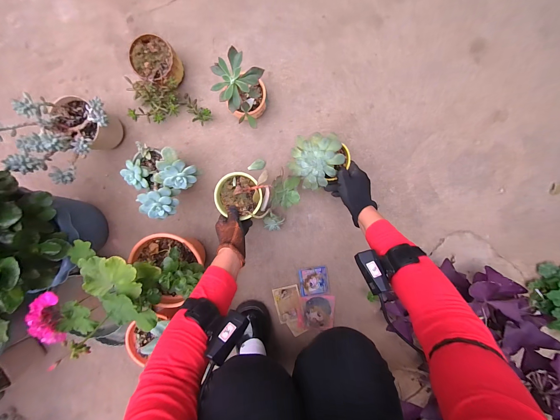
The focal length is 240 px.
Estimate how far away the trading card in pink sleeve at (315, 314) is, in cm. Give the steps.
Opposite edges: (319, 295), (319, 330)
True span ~ 9.9 cm
Span in pixels = 330 - 295 = 35 px
Distance from the camera = focal length * true span / span in pixels = 240 * 9.9 / 35 = 67.9 cm
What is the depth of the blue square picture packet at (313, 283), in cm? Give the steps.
Opposite edges: (299, 282), (328, 279)
True span ~ 8.2 cm
Span in pixels = sqrt((328 - 299)**2 + (282 - 279)**2) = 29 px
Distance from the camera = focal length * true span / span in pixels = 240 * 8.2 / 29 = 67.9 cm
